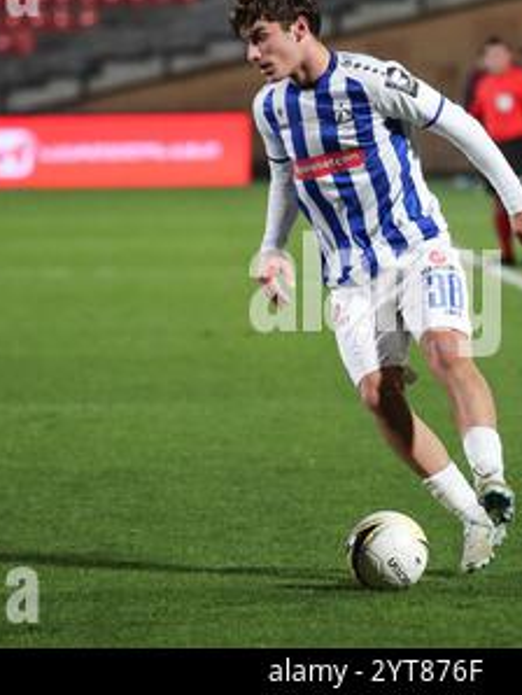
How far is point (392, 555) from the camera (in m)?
8.422
